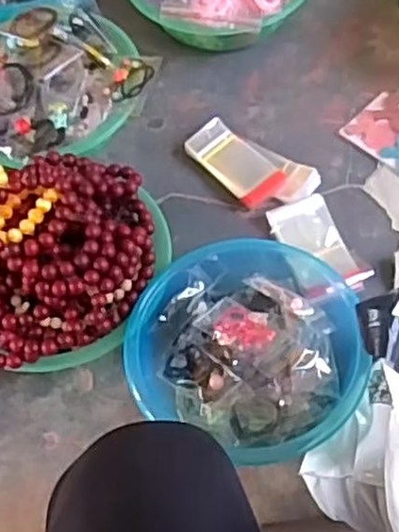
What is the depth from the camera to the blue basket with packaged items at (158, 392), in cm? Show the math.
Opposite edges: (122, 358), (370, 358)
True size parallel to the image plane: about 24.3 cm
Apparent size = 370 - 122 = 248 px
Focal length: about 720 px
Distance from the camera = focal length * true size / apparent size = 720 * 24.3 / 248 = 70.5 cm
